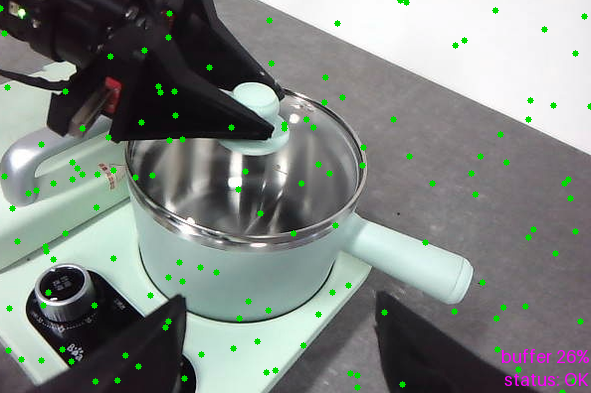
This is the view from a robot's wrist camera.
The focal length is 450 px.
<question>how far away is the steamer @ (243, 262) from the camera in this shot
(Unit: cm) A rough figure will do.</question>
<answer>26 cm</answer>
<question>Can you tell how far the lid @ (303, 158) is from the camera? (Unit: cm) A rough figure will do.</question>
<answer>32 cm</answer>
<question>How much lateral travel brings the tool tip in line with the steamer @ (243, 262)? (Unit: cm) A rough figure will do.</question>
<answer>2 cm to the left</answer>
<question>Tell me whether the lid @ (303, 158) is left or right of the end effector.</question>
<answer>Right</answer>
